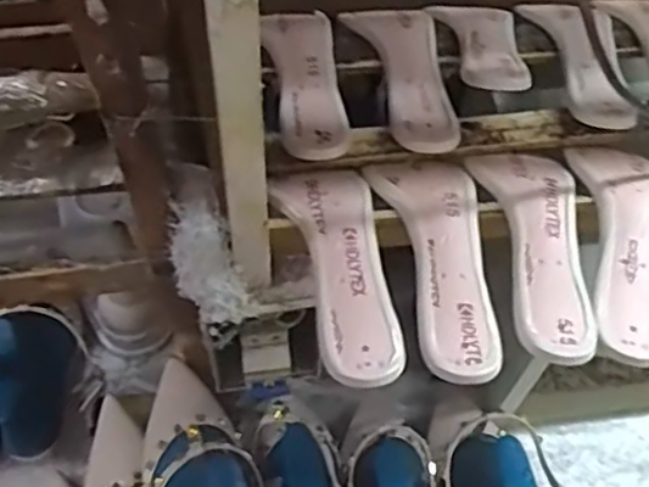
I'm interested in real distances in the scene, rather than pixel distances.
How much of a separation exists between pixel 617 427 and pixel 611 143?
0.354 metres

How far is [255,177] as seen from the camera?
0.437m

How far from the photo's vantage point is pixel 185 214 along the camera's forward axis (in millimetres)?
510

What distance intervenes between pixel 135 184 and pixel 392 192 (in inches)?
7.03

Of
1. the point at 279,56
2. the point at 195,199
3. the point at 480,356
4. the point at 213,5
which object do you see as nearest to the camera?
the point at 213,5

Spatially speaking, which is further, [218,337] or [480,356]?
[218,337]

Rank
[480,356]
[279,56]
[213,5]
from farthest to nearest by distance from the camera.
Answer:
1. [279,56]
2. [480,356]
3. [213,5]

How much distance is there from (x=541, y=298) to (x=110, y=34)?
30.7 centimetres

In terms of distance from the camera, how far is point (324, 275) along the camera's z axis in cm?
48.8

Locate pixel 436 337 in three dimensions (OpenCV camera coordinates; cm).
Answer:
(7.0, 5.9, 46.3)

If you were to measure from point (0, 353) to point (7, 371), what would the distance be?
0.021 m

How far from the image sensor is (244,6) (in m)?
0.337

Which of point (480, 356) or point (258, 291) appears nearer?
point (480, 356)

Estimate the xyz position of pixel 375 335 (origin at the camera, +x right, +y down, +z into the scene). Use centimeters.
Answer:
(3.2, 5.7, 45.8)

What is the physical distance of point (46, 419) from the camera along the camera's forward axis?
752 mm

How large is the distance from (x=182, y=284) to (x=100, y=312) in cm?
27.9

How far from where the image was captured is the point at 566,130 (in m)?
0.582

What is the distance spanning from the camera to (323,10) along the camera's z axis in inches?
25.41

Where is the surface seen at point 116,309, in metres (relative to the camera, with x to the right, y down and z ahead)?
(-0.212, 0.068, 0.758)

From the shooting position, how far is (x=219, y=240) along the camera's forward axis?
0.512 metres

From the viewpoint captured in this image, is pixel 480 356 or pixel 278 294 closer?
pixel 480 356

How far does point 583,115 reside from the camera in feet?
1.815
